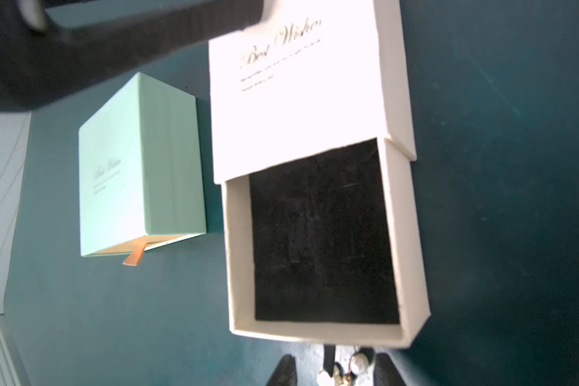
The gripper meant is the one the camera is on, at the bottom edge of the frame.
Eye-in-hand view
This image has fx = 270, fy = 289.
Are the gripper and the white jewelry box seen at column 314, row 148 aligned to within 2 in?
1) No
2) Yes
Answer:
1
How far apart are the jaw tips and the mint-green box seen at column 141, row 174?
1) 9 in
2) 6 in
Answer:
2
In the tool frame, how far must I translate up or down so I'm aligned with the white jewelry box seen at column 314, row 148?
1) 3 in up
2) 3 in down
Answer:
1
